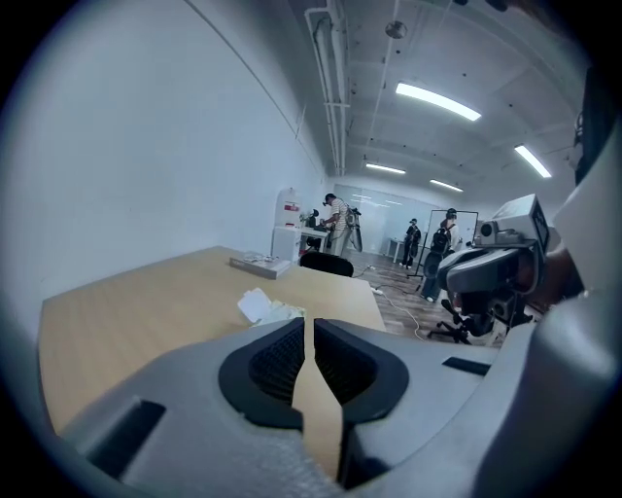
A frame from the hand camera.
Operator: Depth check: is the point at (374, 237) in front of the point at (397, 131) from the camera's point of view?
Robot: no
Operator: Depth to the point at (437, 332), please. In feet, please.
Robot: 4.2
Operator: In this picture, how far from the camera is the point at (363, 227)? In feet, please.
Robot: 15.9
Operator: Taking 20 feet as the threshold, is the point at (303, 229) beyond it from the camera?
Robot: no
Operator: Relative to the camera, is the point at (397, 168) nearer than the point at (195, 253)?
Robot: no
